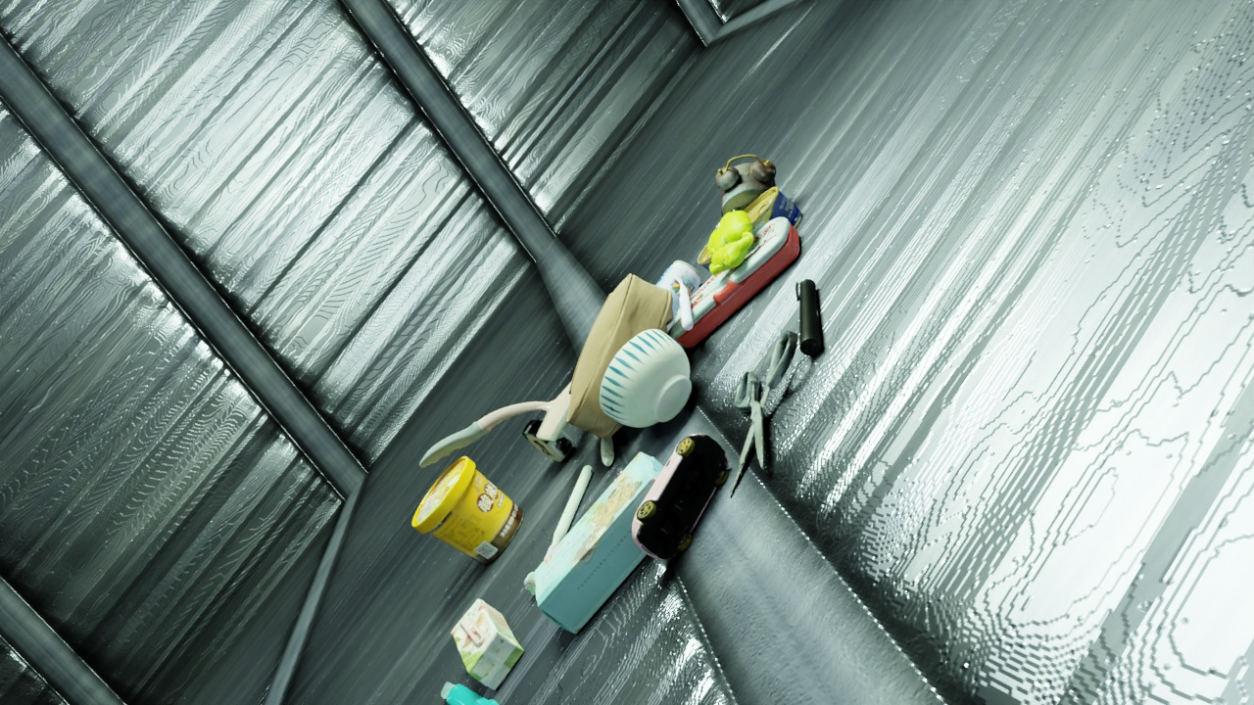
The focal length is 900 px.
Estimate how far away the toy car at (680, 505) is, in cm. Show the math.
Opposite edges: (713, 438), (647, 555)
Physical span ≈ 12.3 cm
Span in the image = √((713 − 647)² + (555 − 438)²) = 134 px
Depth = focal length × physical span ÷ span in the image = 900 × 12.3 ÷ 134 = 82.6 cm
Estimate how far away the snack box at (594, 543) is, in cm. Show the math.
Opposite edges: (663, 466), (538, 606)
Physical span ≈ 18.5 cm
Span in the image = √((663 − 538)² + (606 − 466)²) = 188 px
Depth = focal length × physical span ÷ span in the image = 900 × 18.5 ÷ 188 = 88.6 cm
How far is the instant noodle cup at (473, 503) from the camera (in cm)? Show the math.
Opposite edges: (432, 484), (507, 546)
Physical span ≈ 13.5 cm
Span in the image = √((507 − 432)² + (546 − 484)²) = 97 px
Depth = focal length × physical span ÷ span in the image = 900 × 13.5 ÷ 97 = 125.3 cm
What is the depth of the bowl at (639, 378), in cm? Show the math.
Opposite edges: (645, 330), (645, 427)
Physical span ≈ 11.2 cm
Span in the image = 427 − 330 = 97 px
Depth = focal length × physical span ÷ span in the image = 900 × 11.2 ÷ 97 = 103.9 cm
